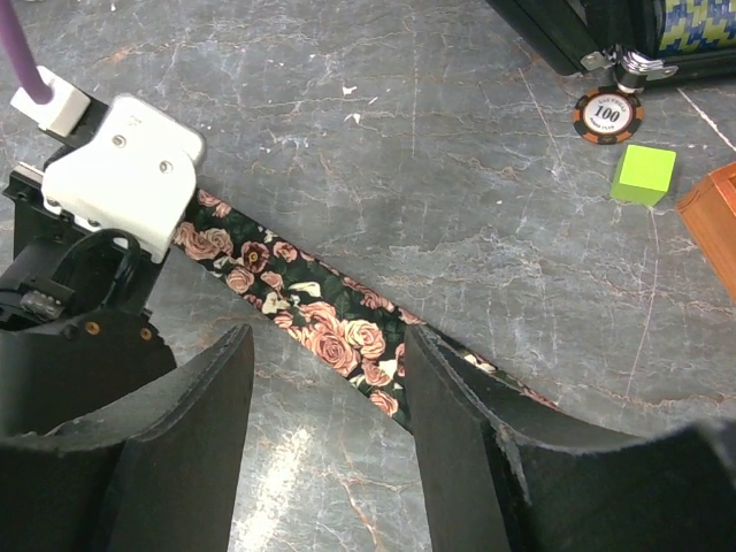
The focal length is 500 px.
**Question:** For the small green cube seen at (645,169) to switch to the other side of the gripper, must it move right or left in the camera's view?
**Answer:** left

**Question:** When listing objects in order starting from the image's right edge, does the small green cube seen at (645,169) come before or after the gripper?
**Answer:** before

